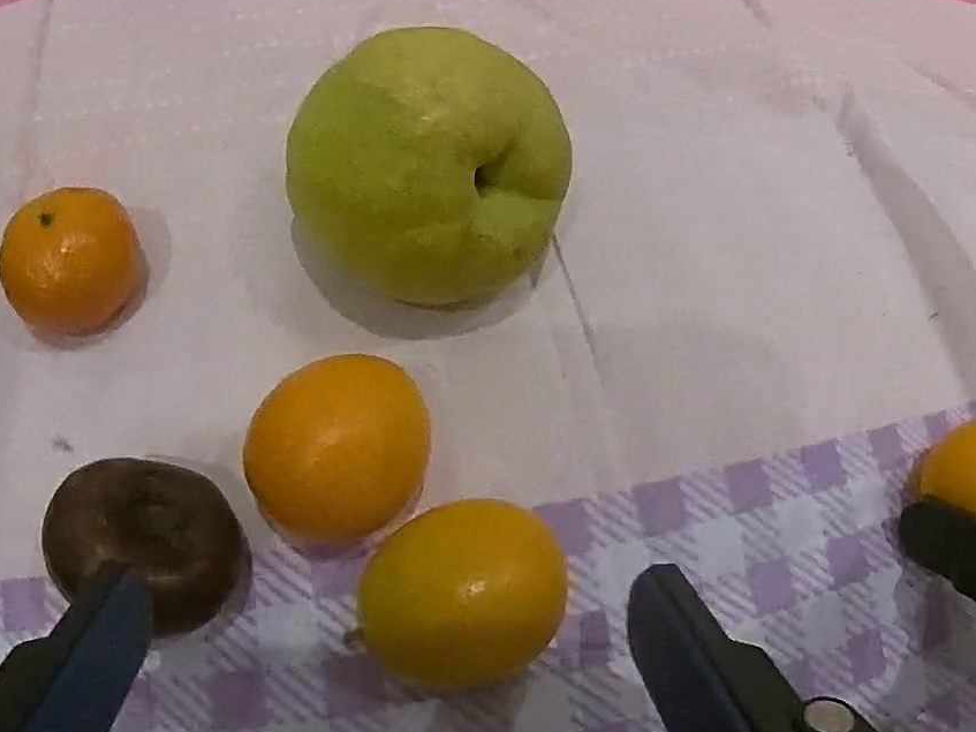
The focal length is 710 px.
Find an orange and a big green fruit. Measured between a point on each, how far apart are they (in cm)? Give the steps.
Orange: at (337, 447), depth ≈ 13.2 cm
Big green fruit: at (426, 150), depth ≈ 13.6 cm
Difference across the image ≈ 6.1 cm
Depth difference = 13.6 − 13.2 = 0.4 cm
Distance = √(difference across the image² + depth difference²) = √(6.1² + 0.4²) = 6.1 cm
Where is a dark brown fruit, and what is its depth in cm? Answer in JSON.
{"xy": [157, 520], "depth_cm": 13.4}
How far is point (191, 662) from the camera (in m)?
0.14
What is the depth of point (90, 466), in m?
0.14
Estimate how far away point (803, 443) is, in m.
0.16
